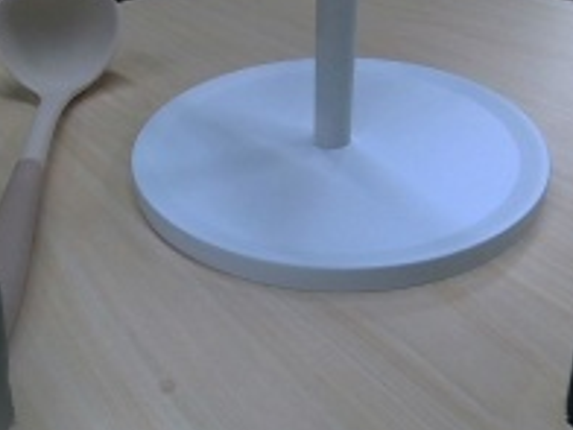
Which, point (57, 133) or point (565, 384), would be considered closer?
point (565, 384)

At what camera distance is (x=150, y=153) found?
0.329 meters

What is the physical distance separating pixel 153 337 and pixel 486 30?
35.9cm

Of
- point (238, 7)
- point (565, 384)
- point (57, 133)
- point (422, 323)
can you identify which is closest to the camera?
point (565, 384)

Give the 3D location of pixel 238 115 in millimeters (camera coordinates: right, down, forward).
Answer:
(-28, -55, 362)

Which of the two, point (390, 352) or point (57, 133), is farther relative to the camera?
point (57, 133)

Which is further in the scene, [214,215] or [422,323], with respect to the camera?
[214,215]

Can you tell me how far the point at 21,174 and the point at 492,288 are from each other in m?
0.223

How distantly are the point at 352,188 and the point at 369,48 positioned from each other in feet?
0.641

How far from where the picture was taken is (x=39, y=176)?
0.314 meters

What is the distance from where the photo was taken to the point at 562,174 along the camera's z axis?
0.329 meters

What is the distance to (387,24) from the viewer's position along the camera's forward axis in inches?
19.67

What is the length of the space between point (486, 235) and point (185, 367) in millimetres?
135

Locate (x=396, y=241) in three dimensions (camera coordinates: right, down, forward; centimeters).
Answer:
(4.5, 1.1, 26.7)

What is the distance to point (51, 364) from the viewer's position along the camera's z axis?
0.746ft

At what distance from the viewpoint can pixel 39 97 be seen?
1.359ft

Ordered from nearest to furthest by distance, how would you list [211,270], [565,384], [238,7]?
[565,384] < [211,270] < [238,7]

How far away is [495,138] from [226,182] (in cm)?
13.8

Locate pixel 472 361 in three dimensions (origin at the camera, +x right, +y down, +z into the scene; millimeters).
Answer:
(66, 52, 229)

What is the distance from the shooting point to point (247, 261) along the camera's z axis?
26.2cm

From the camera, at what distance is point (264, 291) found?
0.260 meters

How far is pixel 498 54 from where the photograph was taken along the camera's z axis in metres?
0.450

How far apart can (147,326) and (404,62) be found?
0.920 feet
